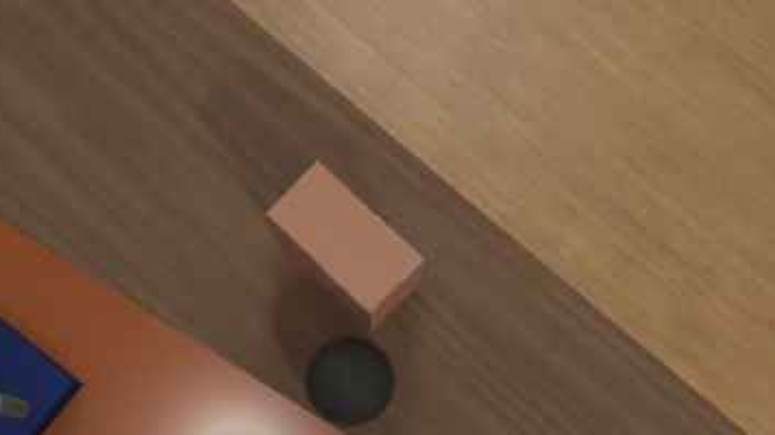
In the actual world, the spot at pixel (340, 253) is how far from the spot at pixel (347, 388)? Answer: about 2 inches
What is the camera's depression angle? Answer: about 76°
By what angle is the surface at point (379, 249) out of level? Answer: about 0°
